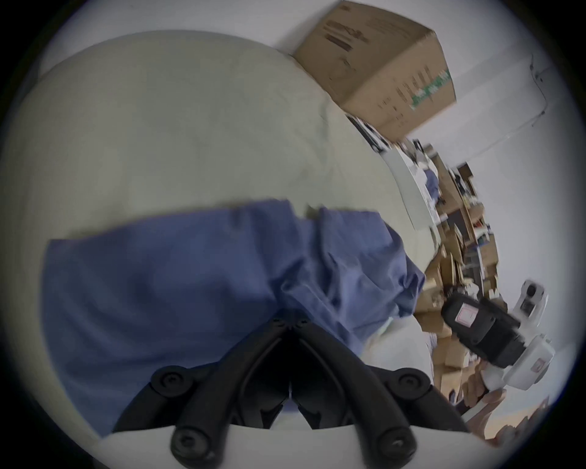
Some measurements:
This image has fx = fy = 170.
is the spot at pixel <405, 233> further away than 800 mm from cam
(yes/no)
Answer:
No
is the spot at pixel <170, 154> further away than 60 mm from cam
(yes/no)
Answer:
Yes
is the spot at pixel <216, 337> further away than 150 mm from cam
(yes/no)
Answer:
No
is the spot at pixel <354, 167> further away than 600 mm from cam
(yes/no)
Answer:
No
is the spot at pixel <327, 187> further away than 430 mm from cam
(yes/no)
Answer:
No
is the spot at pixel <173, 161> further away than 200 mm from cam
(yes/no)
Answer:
No
